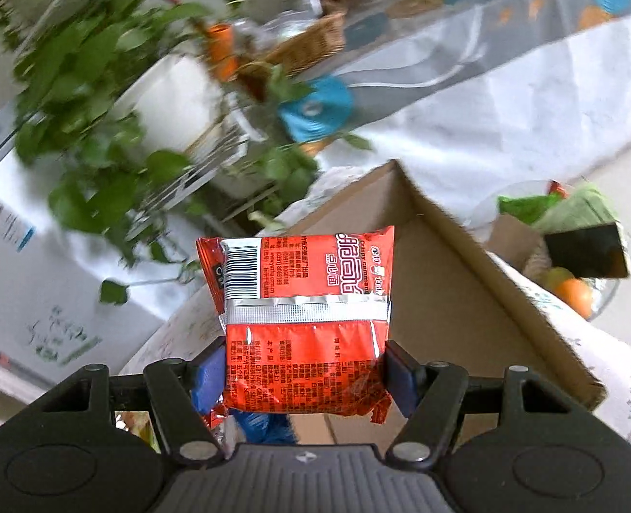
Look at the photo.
I'm trying to tell which is farther from the camera, the red packet located at column 304, row 319 or the spot at pixel column 572, row 323. The spot at pixel column 572, row 323
Which one is deeper in the image, the spot at pixel column 27, row 385 or the spot at pixel column 233, row 319? The spot at pixel column 27, row 385
Next, the distance between the spot at pixel column 572, row 323 and the red packet located at column 304, row 319. Give it in centimetres. 25.6cm
Could you estimate how far the spot at pixel column 330, row 122 is from the camera, in centimetres? 49.5cm
Let me know the depth of the spot at pixel column 462, row 100. Give it in centimetres. 47.5cm
